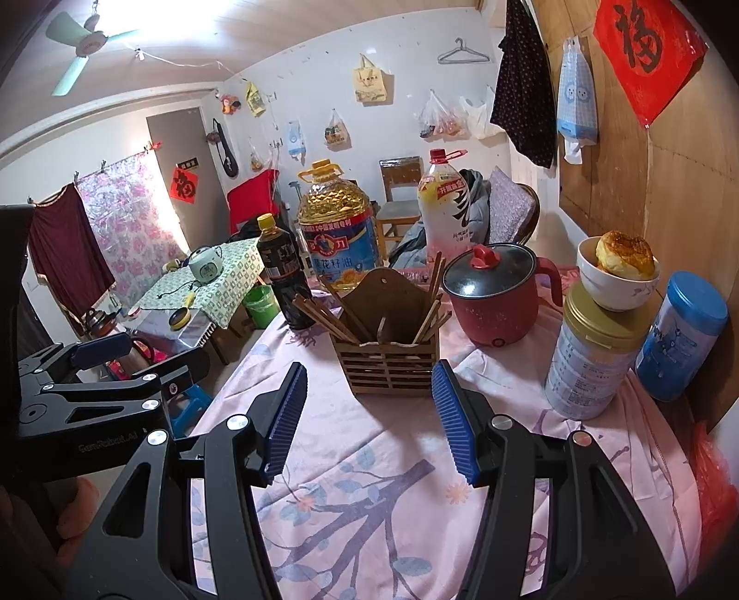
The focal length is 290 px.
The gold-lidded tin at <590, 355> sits 0.25 m from the camera.
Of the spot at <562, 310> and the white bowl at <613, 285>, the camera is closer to the white bowl at <613, 285>.
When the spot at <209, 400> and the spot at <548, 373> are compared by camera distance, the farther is the spot at <209, 400>.
